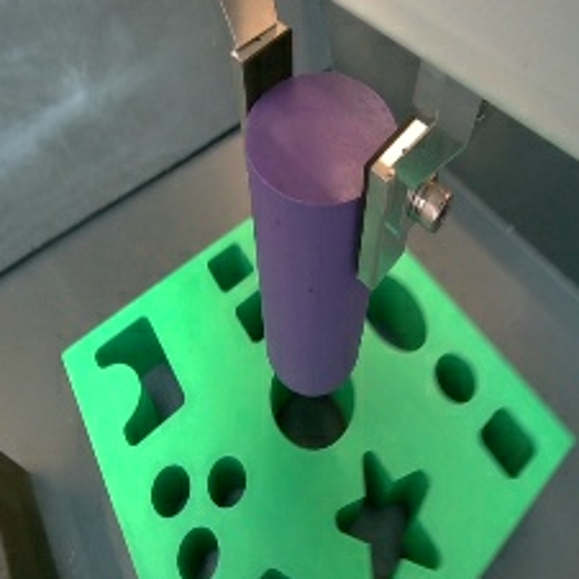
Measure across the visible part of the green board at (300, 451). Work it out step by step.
True size ≈ 23.2 cm
Edge pixels: (136, 569), (474, 328)
Apparent size = √((474 - 136)² + (569 - 328)²) = 415 px
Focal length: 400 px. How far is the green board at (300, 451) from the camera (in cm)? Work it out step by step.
Distance from the camera = focal length · true size / apparent size = 400 · 23.2 / 415 = 22.4 cm
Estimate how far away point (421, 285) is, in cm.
28.6
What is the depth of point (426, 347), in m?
0.264
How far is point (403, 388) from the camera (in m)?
0.251
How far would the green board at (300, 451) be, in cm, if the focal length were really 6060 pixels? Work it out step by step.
Distance from the camera = focal length · true size / apparent size = 6060 · 23.2 / 415 = 338.8 cm
